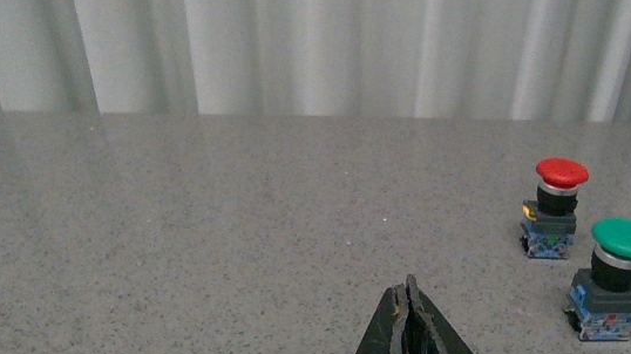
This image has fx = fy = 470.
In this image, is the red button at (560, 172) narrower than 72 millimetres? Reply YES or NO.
YES.
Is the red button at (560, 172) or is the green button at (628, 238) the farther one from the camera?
It's the red button.
